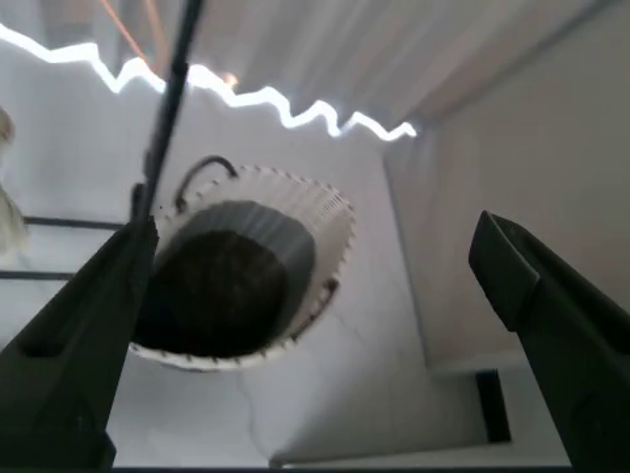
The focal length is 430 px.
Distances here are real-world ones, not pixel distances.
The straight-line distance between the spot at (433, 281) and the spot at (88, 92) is 123.7 centimeters.
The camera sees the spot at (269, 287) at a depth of 117.9 centimeters.
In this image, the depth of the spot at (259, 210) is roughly 102.3 centimeters.
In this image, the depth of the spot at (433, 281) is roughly 146.8 centimeters.
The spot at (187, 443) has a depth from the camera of 105.7 centimeters.
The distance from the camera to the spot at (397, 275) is 153.0 centimeters.
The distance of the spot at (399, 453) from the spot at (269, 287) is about 67.7 centimeters.
